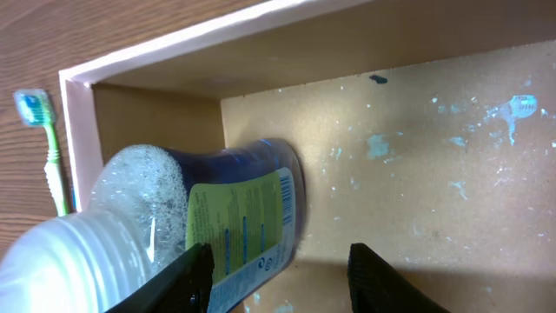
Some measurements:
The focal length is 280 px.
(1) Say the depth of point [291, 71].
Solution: ~13.8 centimetres.
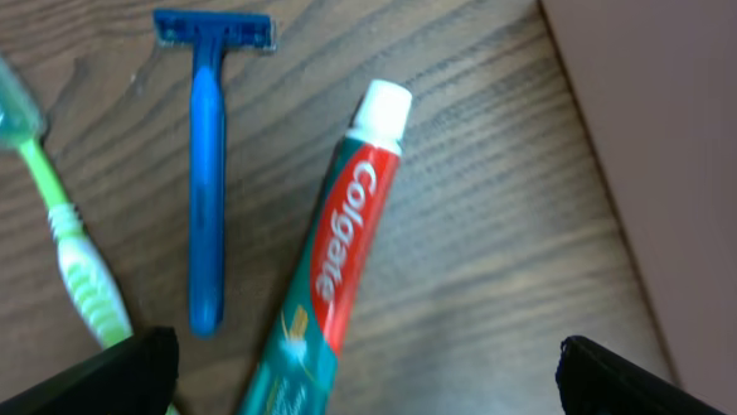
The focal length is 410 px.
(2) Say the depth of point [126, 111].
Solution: ~14.9 centimetres.
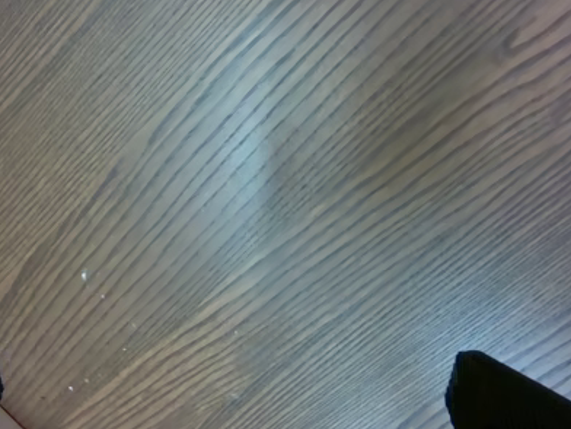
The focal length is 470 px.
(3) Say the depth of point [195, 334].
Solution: ~36.3 centimetres.
